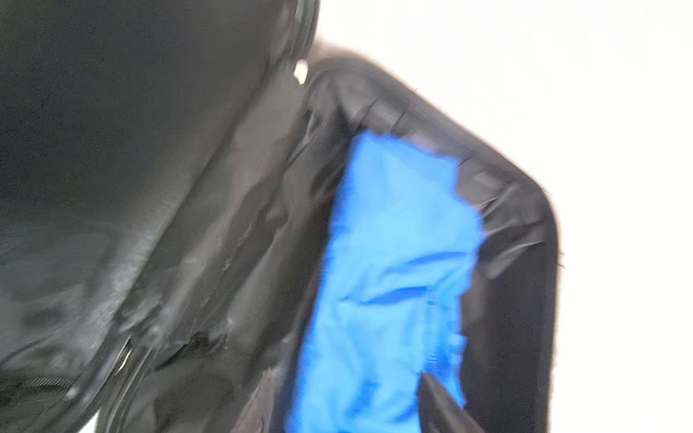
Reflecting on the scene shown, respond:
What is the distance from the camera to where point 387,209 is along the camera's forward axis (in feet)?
0.887

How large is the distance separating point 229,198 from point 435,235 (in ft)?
0.679

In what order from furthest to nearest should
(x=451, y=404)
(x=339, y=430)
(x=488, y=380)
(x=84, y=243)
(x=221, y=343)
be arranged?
1. (x=488, y=380)
2. (x=221, y=343)
3. (x=339, y=430)
4. (x=84, y=243)
5. (x=451, y=404)

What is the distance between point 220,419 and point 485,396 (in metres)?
0.260

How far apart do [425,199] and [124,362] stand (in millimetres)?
277

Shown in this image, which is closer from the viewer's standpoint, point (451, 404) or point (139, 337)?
point (451, 404)

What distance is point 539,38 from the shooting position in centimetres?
24.8

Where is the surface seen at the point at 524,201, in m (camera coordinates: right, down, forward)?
(0.236, -0.018, 0.351)

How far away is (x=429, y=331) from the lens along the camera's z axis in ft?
0.840

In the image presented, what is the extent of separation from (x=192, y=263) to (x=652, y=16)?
0.381 m

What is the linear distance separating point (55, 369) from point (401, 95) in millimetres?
333

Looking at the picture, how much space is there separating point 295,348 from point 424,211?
0.612 ft

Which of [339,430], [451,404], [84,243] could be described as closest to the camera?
[451,404]

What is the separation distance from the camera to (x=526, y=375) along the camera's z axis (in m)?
0.251

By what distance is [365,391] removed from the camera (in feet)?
0.754

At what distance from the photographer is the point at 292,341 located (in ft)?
0.854

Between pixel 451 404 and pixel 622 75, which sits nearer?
pixel 451 404

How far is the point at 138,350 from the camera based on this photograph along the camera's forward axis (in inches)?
6.40

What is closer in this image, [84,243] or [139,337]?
[84,243]

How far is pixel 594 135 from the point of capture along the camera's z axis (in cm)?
30.8

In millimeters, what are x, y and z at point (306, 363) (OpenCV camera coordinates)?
(-35, 120, 224)

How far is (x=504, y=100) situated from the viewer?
310 millimetres

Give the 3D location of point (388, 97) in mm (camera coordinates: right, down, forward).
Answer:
(45, -120, 294)
